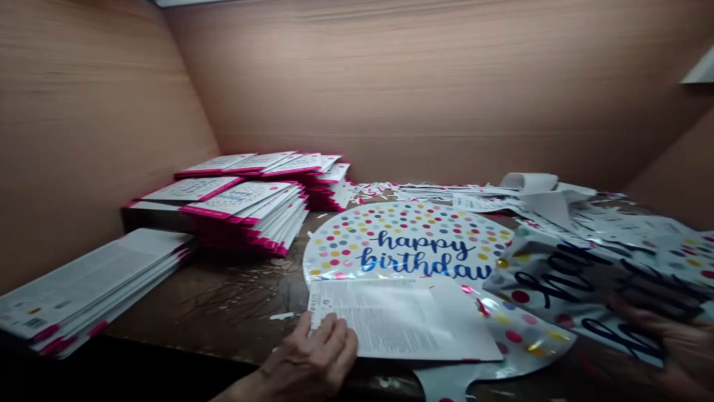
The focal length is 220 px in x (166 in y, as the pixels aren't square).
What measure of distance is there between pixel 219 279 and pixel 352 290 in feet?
0.751

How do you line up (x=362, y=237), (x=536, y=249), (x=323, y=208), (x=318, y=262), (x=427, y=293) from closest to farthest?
(x=536, y=249) < (x=427, y=293) < (x=318, y=262) < (x=362, y=237) < (x=323, y=208)

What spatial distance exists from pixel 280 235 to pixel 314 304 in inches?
6.85

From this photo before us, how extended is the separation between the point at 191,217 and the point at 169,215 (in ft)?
0.235

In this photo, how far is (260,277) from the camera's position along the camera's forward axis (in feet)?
1.207

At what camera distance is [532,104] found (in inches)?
21.73

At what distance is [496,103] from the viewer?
0.541 m

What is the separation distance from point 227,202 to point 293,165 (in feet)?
0.670

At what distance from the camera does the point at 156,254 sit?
0.352 meters

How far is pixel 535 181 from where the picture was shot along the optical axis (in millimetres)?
594

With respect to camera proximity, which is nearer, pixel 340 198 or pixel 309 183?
pixel 309 183

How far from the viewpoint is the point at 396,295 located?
13.50 inches

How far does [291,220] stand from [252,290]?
0.597ft

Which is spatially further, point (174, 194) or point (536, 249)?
point (174, 194)

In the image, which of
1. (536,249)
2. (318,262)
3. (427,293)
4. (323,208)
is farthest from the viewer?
(323,208)

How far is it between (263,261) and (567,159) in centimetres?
84.5

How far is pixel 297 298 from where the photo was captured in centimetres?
33.3

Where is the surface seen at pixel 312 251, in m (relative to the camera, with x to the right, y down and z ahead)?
(-0.090, 0.131, 0.428)

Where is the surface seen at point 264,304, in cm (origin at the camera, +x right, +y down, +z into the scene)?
(-14.1, 20.6, 32.4)

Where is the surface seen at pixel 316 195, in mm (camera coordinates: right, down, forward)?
(-101, -16, 529)

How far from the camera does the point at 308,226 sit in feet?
1.653

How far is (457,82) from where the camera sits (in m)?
0.496
